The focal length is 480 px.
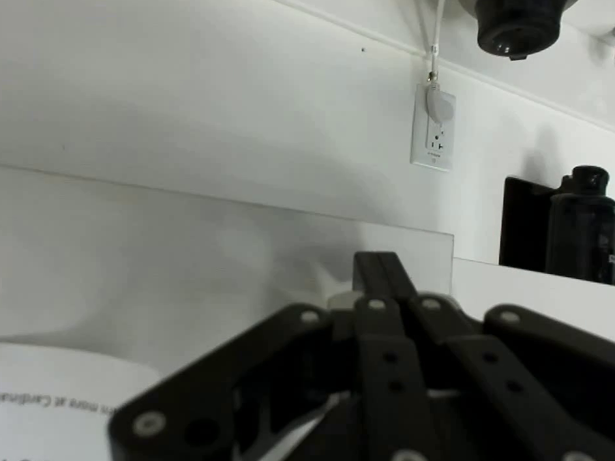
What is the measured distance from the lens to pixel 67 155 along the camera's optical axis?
49.1 centimetres

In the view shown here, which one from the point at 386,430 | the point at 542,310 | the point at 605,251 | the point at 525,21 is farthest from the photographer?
the point at 605,251

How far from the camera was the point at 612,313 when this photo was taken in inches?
13.72

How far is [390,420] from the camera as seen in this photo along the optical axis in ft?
0.256

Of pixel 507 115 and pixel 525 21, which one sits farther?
pixel 507 115

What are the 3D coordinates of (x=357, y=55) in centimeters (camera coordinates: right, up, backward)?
(6.9, 24.2, -66.8)

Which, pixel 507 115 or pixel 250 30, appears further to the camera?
pixel 507 115

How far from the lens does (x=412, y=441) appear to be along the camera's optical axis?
0.241 ft

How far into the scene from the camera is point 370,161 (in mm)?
668

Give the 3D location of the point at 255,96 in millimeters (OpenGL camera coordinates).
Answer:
(-66, 167, -596)

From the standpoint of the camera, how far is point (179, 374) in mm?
97

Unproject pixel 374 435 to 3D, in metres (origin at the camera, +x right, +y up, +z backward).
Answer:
(0.010, -0.032, -0.074)

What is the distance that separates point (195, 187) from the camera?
0.551 metres

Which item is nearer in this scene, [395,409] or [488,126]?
[395,409]

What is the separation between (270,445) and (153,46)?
0.530 meters

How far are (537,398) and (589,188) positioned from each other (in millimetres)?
767

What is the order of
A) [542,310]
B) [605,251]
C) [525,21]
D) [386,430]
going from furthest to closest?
[605,251] > [525,21] > [542,310] > [386,430]

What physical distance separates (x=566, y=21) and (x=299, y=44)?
51.8 cm

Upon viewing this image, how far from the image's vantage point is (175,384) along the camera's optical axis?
9.4 centimetres

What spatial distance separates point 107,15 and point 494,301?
0.488 m

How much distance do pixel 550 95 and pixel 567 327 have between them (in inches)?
32.90

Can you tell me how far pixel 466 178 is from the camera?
0.744 m

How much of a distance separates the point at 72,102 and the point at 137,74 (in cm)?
7.8
